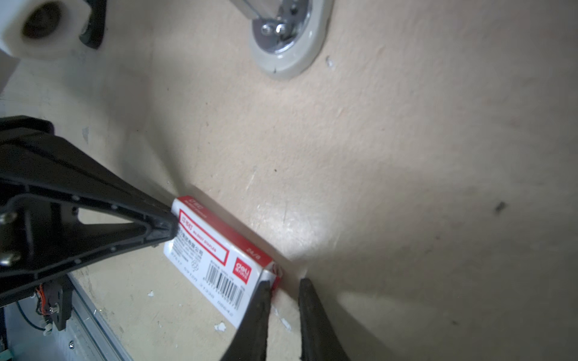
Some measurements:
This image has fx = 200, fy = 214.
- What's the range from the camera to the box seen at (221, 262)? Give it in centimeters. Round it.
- 11 cm or so.
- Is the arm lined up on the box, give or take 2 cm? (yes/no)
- No
